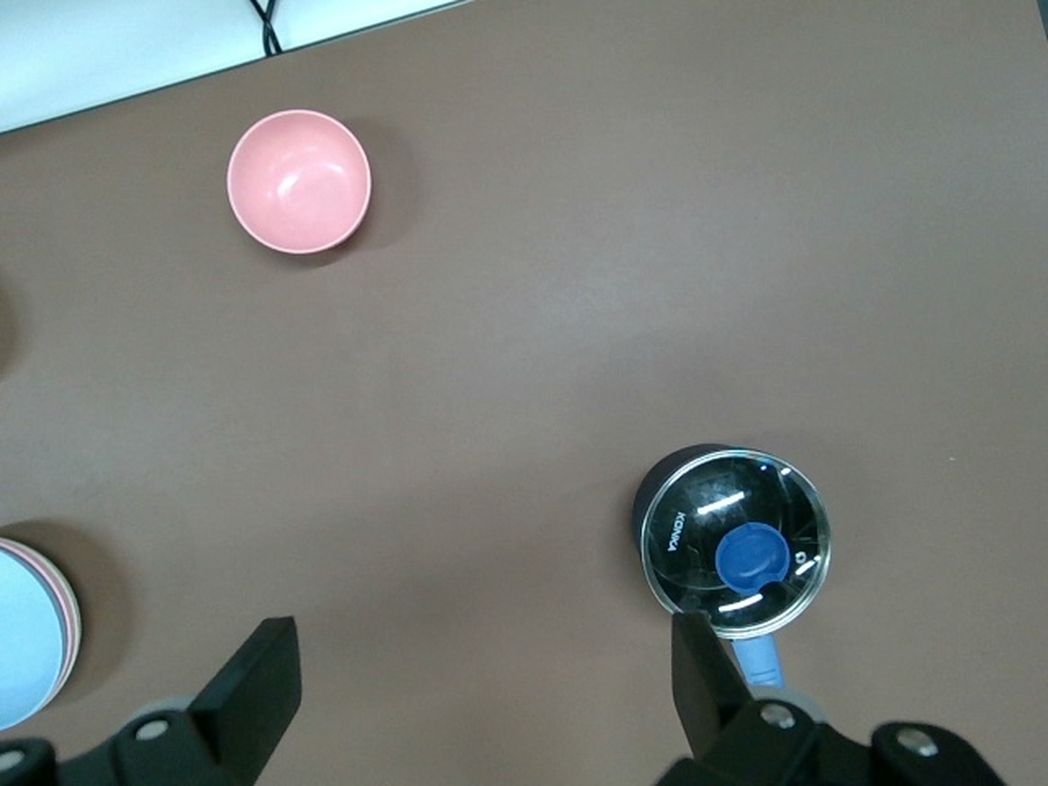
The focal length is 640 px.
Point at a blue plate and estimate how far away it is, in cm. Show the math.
Position in the image: (30, 621)
Edges: (32, 569), (32, 714)
Apparent span = 714 - 569 = 145 px
Physical span ≈ 14.1 cm
Distance = focal length · physical span / apparent span = 640 · 14.1 / 145 = 62.2 cm
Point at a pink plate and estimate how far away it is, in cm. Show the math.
Position in the image: (300, 172)
Edges: (228, 181), (370, 181)
Apparent span = 370 - 228 = 142 px
Physical span ≈ 13.8 cm
Distance = focal length · physical span / apparent span = 640 · 13.8 / 142 = 62.2 cm
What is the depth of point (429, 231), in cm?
64.3
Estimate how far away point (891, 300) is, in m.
0.637
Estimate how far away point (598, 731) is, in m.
0.653
